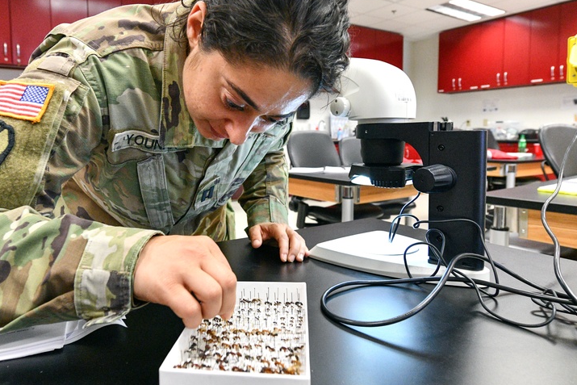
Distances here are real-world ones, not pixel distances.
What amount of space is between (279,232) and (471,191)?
14.5 inches

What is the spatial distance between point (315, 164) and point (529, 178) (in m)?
2.80

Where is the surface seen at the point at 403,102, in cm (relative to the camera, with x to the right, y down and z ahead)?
(19, -15, 76)

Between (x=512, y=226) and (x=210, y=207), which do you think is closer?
(x=210, y=207)

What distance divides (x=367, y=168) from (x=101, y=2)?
193 inches

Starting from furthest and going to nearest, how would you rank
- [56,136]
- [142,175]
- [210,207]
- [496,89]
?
[496,89]
[210,207]
[142,175]
[56,136]

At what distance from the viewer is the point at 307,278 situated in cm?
74

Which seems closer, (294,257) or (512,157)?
(294,257)

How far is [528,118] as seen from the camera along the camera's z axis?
692 centimetres

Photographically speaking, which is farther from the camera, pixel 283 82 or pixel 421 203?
pixel 421 203

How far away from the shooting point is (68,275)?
0.46 metres

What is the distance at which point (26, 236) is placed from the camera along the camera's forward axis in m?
0.47

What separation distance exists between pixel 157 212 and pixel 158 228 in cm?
8

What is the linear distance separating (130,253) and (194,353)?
0.42 feet

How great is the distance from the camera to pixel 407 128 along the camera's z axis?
0.77m

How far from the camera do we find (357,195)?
7.46ft

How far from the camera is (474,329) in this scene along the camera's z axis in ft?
1.83

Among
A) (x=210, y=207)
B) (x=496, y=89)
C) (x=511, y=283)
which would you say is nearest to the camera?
(x=511, y=283)

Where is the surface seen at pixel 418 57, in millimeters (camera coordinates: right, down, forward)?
(2279, -2378, 8187)

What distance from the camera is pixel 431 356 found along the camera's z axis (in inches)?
19.2

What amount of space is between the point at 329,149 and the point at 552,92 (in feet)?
15.7

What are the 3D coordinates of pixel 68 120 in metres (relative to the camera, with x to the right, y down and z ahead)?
(-0.31, -0.10, 0.61)

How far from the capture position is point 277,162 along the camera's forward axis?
1242 millimetres
